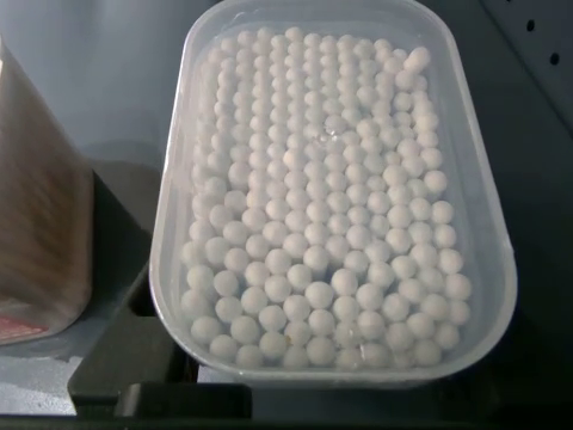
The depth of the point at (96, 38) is 0.225 m.
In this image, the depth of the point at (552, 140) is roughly 0.194 m.
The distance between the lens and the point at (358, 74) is 0.101 m.
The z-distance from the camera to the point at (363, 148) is 0.093 m.
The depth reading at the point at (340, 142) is 0.094 m.
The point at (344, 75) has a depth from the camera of 0.100 m.
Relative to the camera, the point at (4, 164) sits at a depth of 0.103 m.
